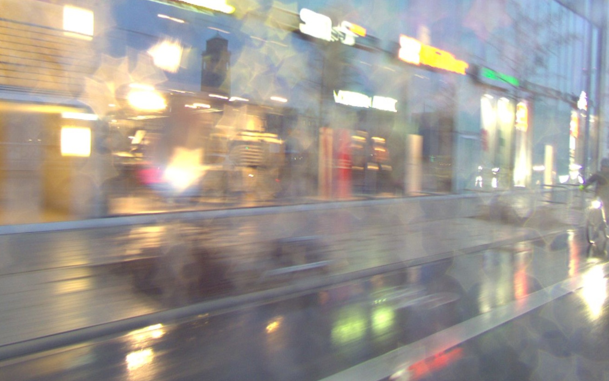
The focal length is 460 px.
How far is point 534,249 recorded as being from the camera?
353 inches

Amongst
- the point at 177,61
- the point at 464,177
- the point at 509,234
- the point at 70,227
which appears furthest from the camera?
the point at 464,177

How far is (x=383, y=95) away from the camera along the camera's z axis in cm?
1598

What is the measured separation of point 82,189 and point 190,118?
8.76 feet

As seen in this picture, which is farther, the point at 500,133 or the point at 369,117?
the point at 500,133

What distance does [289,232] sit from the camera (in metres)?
7.79

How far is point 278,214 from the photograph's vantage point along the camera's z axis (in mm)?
10965

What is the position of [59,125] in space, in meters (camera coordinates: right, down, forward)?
(-4.35, -1.10, 7.67)

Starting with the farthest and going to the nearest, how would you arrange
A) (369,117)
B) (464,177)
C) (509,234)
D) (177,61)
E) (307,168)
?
(307,168), (464,177), (369,117), (509,234), (177,61)

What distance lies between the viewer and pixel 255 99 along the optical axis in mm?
36466

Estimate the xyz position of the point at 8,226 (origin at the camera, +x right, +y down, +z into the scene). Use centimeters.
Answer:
(-497, 60, 725)

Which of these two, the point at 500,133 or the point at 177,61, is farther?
the point at 500,133

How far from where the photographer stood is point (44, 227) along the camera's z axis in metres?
7.67

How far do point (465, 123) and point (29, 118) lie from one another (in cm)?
1499

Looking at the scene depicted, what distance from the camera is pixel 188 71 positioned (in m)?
9.38

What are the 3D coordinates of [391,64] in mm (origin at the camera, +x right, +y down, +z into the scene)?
(2708, -3830, 14603)

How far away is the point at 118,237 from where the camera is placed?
25.2ft

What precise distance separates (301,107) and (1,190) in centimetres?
707

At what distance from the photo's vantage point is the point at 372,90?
13875mm

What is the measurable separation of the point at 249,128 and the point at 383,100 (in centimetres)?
6008

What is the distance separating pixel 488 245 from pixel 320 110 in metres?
9.47

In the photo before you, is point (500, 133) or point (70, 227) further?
point (500, 133)

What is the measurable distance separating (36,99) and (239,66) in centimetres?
444
